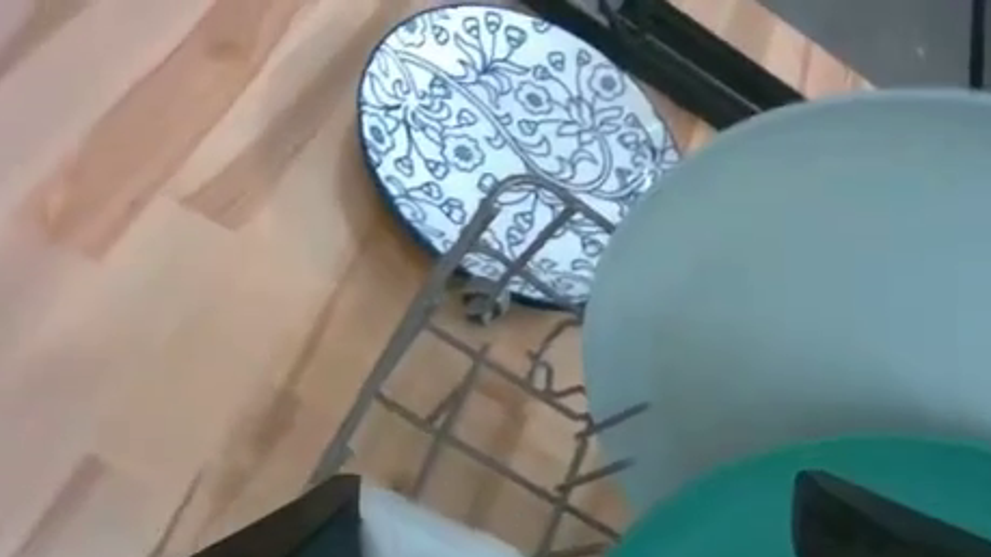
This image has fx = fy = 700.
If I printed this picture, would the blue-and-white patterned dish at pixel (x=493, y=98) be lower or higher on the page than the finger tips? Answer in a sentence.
The blue-and-white patterned dish at pixel (x=493, y=98) is higher in the picture.
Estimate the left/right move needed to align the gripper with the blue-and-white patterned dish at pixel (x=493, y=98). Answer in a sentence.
The sideways correction needed to align the end effector with the blue-and-white patterned dish at pixel (x=493, y=98) is 4.0 centimeters left.
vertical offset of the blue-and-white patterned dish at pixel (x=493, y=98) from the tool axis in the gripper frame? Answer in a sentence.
For the arm to point straight at the blue-and-white patterned dish at pixel (x=493, y=98), its up/down shift in gripper coordinates is 6.9 centimeters up.
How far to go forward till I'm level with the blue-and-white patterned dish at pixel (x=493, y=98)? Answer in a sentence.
The along-axis distance from the fingertips to the blue-and-white patterned dish at pixel (x=493, y=98) works out to 37.5 centimeters.
